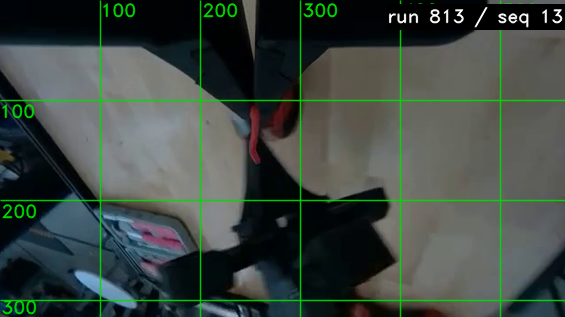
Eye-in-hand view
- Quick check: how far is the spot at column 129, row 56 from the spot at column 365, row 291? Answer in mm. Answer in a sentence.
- The spot at column 365, row 291 lies at a distance from the spot at column 129, row 56 of about 483 mm.
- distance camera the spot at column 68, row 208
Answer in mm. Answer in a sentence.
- From the lens, the spot at column 68, row 208 is about 2798 mm away.
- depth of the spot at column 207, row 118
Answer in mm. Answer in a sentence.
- From the viewpoint of this photo, the spot at column 207, row 118 is 342 mm away.
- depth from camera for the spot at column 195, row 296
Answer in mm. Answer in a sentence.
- From the viewpoint of this photo, the spot at column 195, row 296 is 170 mm away.
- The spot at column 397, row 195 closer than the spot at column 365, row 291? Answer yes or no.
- Yes.
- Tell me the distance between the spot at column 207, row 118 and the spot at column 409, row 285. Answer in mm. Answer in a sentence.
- Measured point to point, the spot at column 207, row 118 and the spot at column 409, row 285 are 378 mm apart.
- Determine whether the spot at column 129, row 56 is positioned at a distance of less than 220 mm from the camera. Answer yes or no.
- No.
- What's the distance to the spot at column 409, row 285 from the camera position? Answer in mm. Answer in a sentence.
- The spot at column 409, row 285 appears at a camera distance of 432 mm.
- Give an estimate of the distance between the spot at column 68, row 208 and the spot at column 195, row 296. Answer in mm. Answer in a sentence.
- The distance separating the spot at column 68, row 208 and the spot at column 195, row 296 is roughly 3351 mm.
